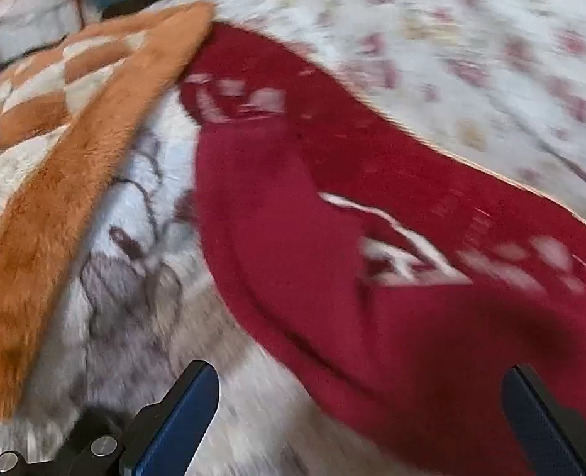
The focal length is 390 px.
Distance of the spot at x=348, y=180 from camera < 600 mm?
Yes
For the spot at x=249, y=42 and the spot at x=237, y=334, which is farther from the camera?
The spot at x=249, y=42
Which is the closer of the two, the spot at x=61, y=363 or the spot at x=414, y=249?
The spot at x=61, y=363
